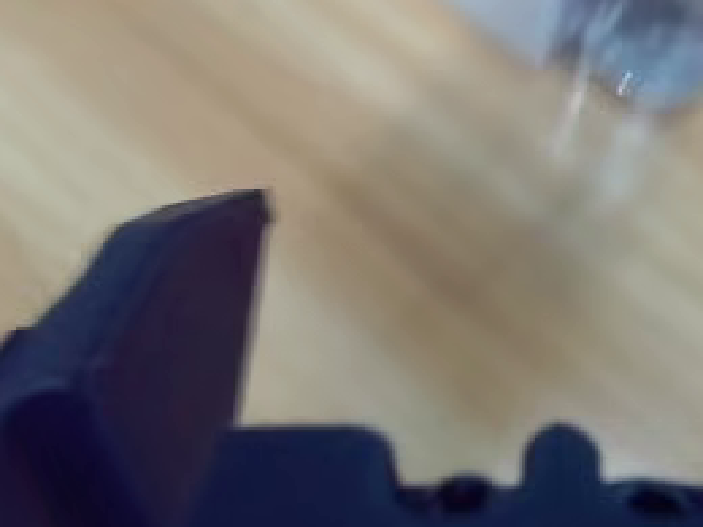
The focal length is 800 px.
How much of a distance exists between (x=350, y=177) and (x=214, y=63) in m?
0.076

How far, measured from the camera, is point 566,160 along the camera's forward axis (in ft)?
1.086

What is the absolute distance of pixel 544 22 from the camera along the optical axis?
0.290 m

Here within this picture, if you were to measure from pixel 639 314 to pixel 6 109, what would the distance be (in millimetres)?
275

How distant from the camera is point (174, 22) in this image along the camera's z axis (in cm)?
36.8

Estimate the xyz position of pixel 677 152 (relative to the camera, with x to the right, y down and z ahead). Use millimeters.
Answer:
(137, -48, 323)

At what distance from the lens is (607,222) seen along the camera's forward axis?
324 millimetres

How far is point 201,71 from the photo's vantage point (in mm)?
363

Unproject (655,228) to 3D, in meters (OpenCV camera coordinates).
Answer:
(0.126, -0.015, 0.320)

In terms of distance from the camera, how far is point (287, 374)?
33.8 cm

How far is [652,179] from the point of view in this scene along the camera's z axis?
324 millimetres

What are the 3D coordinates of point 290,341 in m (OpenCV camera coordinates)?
(-0.023, 0.031, 0.339)

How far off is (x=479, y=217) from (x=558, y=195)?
0.034m

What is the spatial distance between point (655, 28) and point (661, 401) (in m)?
0.150

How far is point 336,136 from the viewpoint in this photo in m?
0.349

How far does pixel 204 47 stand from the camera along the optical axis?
0.364 metres
